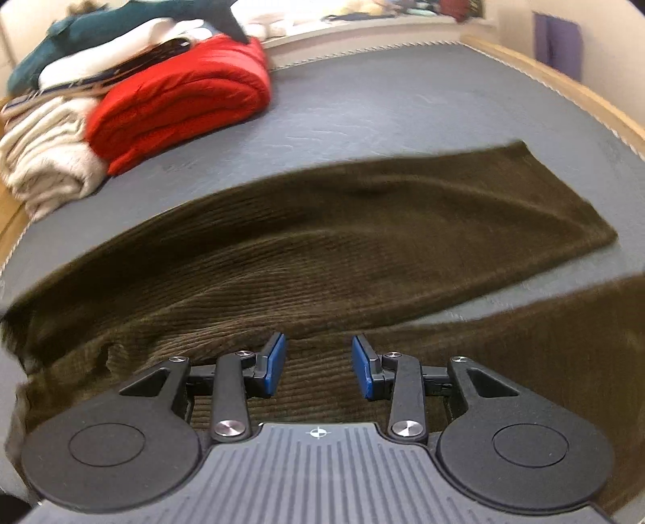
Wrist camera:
> Which is farther away in this picture, pixel (576, 292) or the grey bed at (403, 105)?
grey bed at (403, 105)
> Between the red blanket at (182, 97) and pixel (534, 350), what's closest to the camera?
pixel (534, 350)
> What is the depth value of pixel (200, 161), in inches? A rough figure will do. Just the number.
27
> Check: pixel (228, 380) nearer than 1 inch to camera? True or false?
false
> Give the 3D distance separating pixel (534, 350) and pixel (228, 380). Give it in inches. A rough figure will do. Just the number.
11
> Is pixel (458, 62) less than 20 inches out from the lens? True or false?
false
> Looking at this photo, is pixel (570, 354) or pixel (246, 161) farther from where the picture was taken?
pixel (246, 161)
